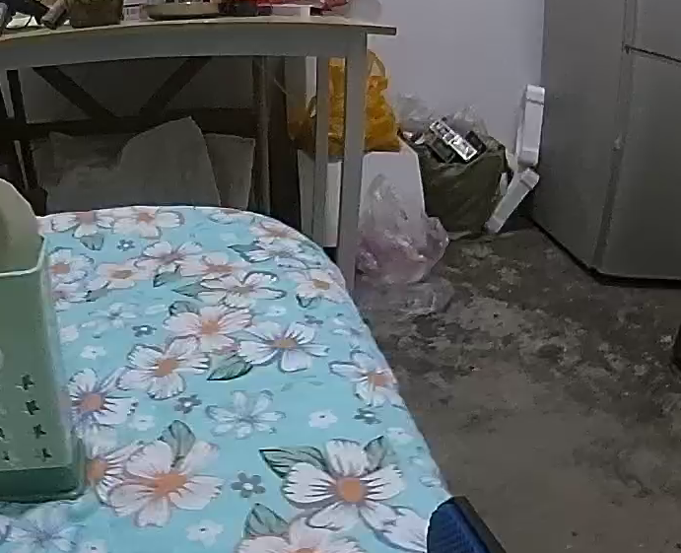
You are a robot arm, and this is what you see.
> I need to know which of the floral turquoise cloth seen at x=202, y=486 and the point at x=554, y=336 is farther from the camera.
The point at x=554, y=336.
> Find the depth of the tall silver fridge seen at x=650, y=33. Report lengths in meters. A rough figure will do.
1.52m.
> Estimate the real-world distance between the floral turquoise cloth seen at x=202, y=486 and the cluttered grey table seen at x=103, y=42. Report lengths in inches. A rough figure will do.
28in.
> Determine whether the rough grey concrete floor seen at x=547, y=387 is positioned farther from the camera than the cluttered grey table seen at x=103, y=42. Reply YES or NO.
YES.
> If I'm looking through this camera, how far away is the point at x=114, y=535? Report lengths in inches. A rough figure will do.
11in.
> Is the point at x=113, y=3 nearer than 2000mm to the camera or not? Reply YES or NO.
YES.
